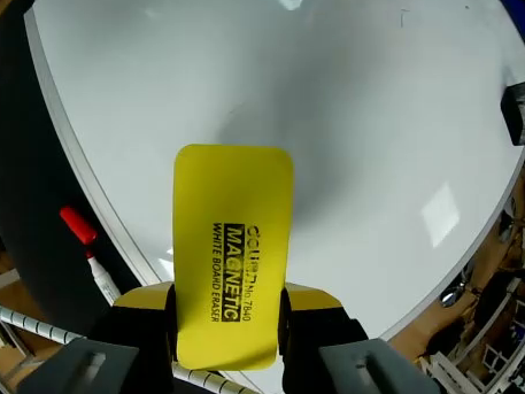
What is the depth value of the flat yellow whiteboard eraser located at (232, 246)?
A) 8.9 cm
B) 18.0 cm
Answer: A
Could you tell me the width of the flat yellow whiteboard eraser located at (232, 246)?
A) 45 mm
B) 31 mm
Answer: A
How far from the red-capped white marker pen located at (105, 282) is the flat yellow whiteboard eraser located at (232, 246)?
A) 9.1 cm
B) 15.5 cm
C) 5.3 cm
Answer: B
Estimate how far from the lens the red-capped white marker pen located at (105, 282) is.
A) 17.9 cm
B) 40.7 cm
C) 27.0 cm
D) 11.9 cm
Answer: A
